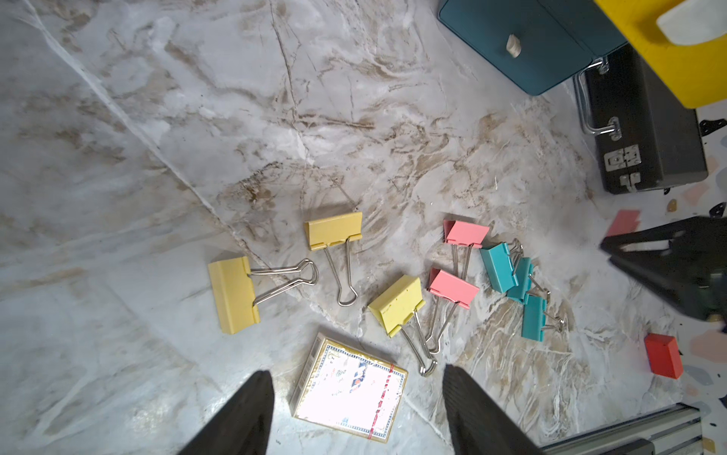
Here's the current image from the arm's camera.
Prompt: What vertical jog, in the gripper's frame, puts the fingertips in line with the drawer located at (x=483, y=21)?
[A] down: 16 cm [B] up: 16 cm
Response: B

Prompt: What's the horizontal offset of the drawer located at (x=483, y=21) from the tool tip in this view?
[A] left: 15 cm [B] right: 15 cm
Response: B

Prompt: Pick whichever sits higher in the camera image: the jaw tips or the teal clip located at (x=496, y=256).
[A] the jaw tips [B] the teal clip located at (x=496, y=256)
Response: B

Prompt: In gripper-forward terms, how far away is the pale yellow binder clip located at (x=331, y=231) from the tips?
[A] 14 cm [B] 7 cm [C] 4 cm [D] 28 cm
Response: A

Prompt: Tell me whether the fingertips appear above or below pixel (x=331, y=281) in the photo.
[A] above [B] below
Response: B

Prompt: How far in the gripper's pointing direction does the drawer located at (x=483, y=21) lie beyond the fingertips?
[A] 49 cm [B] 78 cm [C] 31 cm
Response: C

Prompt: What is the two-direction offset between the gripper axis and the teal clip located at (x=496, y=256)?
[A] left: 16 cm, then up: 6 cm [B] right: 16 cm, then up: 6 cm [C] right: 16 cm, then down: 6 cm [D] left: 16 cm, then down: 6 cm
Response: C

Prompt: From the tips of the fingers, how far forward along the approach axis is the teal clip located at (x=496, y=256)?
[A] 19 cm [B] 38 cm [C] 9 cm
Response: A

